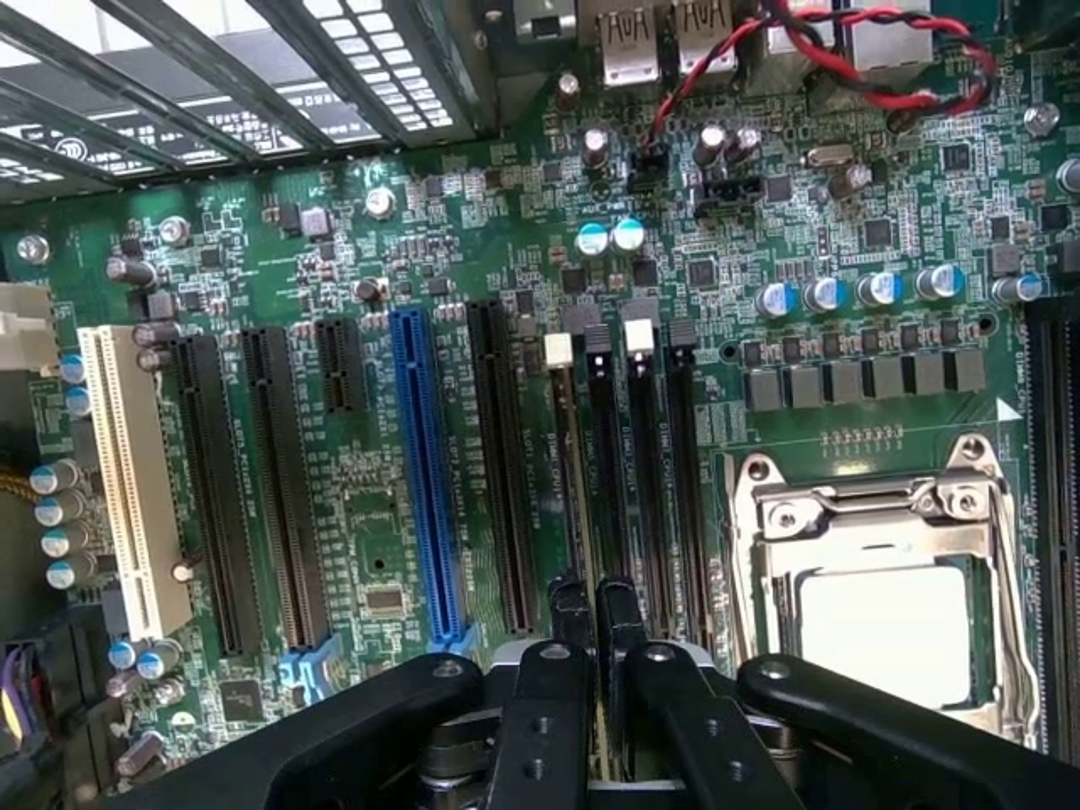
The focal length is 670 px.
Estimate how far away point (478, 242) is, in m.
0.177
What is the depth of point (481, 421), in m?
0.179
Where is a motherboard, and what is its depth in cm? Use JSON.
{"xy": [365, 400], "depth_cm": 18.2}
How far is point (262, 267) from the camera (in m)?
0.182
